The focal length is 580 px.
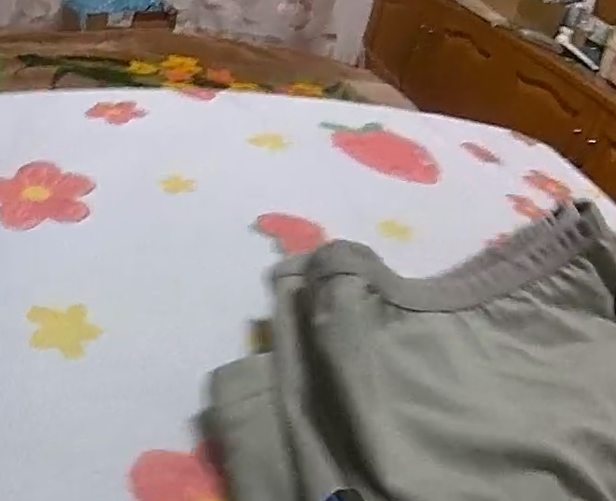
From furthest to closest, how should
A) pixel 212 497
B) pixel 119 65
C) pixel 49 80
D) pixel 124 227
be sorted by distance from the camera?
pixel 119 65, pixel 49 80, pixel 124 227, pixel 212 497

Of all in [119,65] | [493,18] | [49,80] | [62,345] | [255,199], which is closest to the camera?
[62,345]

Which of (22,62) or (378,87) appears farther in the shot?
(378,87)

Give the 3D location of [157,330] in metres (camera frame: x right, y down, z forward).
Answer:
(-0.051, 0.027, 0.189)

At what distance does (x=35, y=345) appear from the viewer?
16.7cm

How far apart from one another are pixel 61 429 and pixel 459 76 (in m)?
1.990

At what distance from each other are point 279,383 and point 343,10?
232.2cm

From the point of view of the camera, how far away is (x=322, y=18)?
85.37 inches

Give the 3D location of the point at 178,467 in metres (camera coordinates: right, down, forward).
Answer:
(-0.035, 0.060, 0.148)

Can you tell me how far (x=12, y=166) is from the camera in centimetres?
24.9

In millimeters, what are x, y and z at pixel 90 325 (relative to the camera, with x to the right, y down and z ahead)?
(-73, 24, 181)

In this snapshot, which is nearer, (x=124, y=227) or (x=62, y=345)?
(x=62, y=345)

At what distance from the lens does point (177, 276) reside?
0.216 metres

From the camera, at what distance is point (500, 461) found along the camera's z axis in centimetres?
15.6

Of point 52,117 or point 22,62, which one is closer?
point 52,117

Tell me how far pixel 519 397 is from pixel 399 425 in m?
0.049

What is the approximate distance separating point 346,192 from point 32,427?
212 mm

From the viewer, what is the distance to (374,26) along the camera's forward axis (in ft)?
7.512

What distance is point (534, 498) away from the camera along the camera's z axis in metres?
0.150

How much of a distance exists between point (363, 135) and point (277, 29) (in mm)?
1906

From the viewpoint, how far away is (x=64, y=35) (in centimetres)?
122.0

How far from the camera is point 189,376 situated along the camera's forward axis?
0.578 ft

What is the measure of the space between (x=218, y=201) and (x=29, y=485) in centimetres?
16.7
